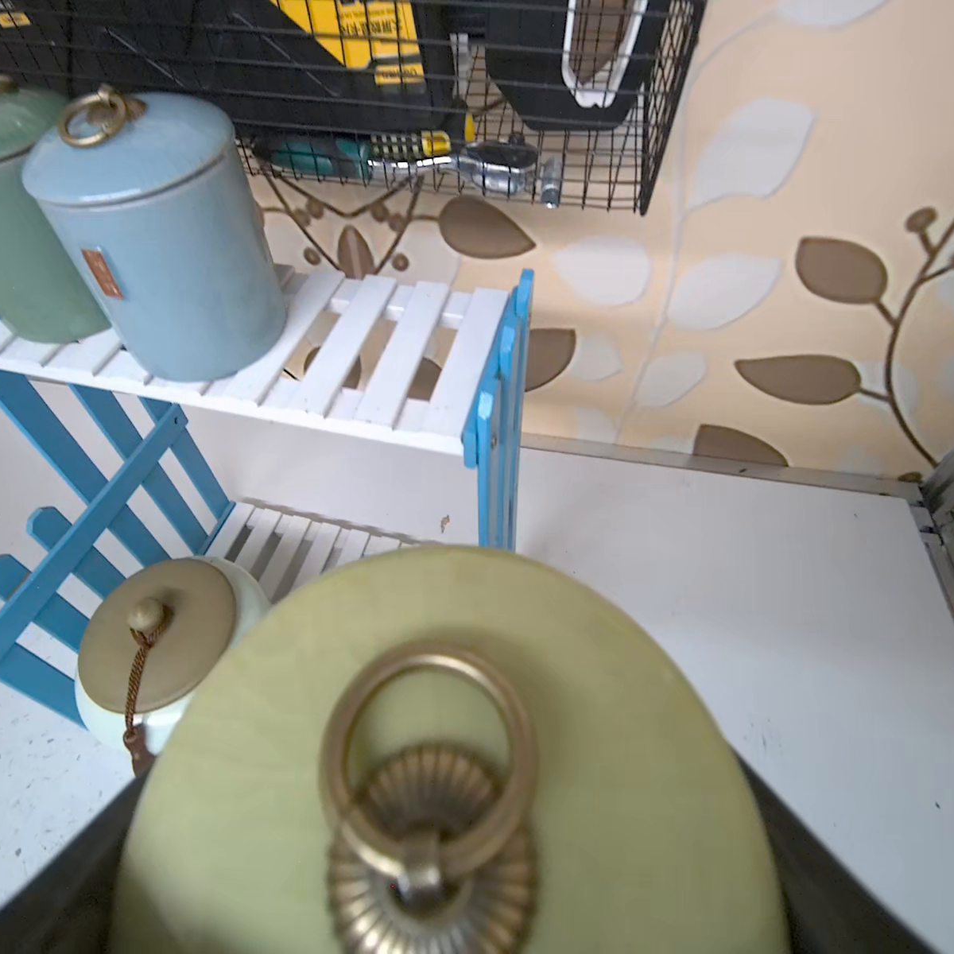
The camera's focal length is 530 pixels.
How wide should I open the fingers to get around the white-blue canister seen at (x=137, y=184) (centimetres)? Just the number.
7.3

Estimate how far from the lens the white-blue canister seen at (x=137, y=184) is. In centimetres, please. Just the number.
19.1

